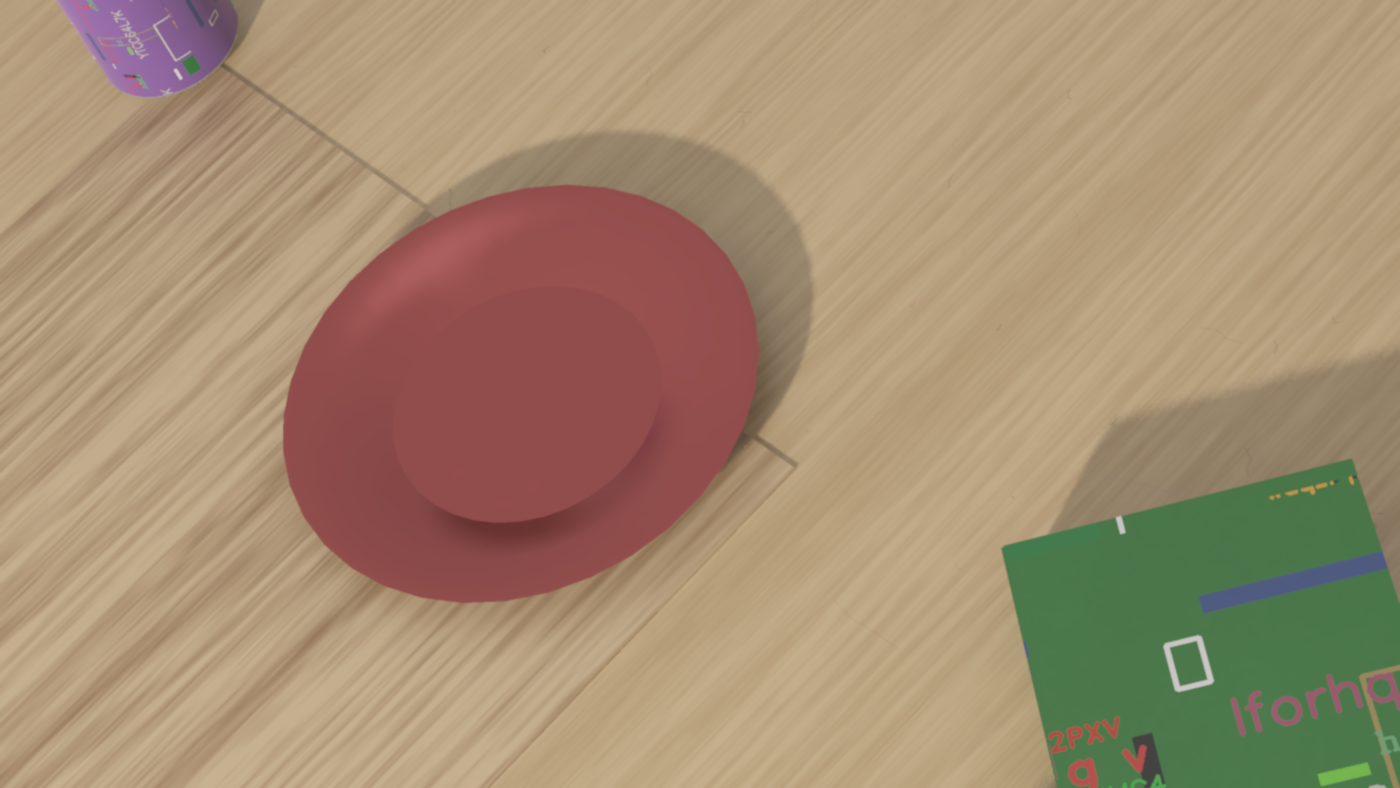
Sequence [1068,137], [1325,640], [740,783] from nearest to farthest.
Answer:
[1325,640], [740,783], [1068,137]

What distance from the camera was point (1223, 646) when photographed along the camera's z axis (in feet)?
3.161

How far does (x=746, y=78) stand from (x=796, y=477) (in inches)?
7.98

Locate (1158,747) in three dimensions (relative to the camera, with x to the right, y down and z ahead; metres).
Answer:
(0.153, 0.118, 0.949)

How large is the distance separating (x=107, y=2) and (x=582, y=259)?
0.245 meters

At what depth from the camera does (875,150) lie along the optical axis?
45.76 inches

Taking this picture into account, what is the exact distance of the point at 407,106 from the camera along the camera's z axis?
4.071 feet

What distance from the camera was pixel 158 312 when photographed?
1210 millimetres

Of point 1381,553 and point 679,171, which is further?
point 679,171

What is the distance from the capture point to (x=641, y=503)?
3.542 ft

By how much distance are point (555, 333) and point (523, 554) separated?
0.107 metres

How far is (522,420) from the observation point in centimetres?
112.5

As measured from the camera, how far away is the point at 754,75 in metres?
1.201

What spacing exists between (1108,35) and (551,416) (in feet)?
0.911

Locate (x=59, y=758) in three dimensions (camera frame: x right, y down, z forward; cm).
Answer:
(-24.7, 14.1, 109.7)

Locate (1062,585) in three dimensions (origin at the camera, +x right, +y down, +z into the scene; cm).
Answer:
(12.6, 6.7, 99.2)

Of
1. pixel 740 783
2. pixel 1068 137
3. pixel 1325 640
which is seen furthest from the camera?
pixel 1068 137

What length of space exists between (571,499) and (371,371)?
11.1 centimetres

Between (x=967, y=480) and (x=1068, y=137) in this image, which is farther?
(x=1068, y=137)

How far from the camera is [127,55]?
125.0 cm

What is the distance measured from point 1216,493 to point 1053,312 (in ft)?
0.421

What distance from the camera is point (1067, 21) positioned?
1.174 metres
